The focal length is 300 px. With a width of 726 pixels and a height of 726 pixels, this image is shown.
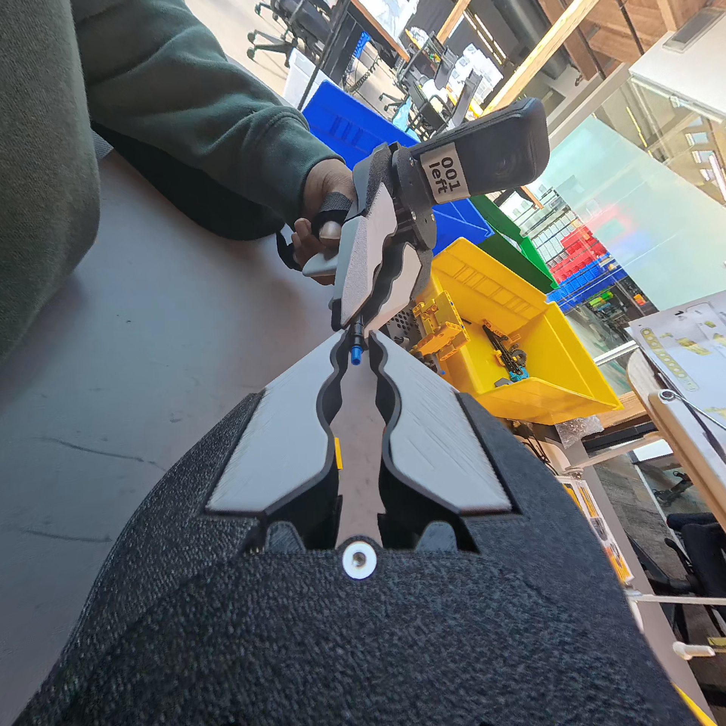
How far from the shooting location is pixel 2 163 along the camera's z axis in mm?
121

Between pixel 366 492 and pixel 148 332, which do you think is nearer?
pixel 148 332

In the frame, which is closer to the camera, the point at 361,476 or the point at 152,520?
the point at 152,520

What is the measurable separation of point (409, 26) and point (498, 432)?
693.8cm

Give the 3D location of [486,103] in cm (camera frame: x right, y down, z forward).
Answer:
(189.1, -397.5, 466.5)

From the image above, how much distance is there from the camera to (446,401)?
92 mm

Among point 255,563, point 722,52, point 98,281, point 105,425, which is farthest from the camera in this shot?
point 722,52

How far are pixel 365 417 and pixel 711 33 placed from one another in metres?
6.612

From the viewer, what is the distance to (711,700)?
120.1 cm

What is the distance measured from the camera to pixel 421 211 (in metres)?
0.225

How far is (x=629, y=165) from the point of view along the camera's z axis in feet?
13.130

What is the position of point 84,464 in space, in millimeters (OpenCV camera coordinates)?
(-136, 50, 149)

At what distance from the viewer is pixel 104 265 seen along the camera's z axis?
0.670 feet

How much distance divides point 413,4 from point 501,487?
3.353 metres

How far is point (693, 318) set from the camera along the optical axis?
33.3 centimetres

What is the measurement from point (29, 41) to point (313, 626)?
225mm

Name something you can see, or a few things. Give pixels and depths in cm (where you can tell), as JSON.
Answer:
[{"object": "paper sheet", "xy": [683, 345], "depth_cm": 32.8}, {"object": "table", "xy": [129, 353], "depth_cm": 18.6}, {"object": "ceiling beams", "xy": [546, 43], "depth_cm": 401.3}, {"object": "glass wall", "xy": [644, 220]}]

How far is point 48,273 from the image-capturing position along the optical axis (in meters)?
0.157
